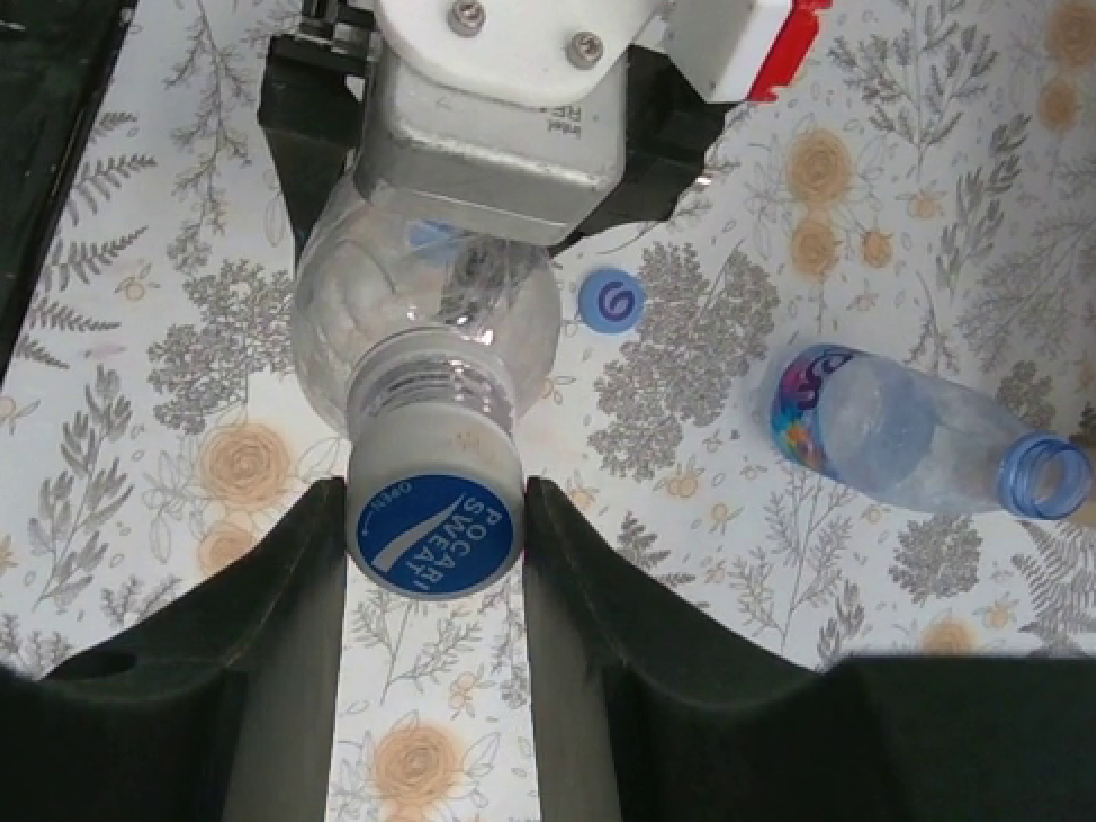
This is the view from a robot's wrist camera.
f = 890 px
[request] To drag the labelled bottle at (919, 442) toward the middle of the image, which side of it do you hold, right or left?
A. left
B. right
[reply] A
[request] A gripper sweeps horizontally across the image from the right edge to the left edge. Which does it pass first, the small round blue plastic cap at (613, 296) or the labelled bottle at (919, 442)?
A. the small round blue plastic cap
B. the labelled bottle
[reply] B
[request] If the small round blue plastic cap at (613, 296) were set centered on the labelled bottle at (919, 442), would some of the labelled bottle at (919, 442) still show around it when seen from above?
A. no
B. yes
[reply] B
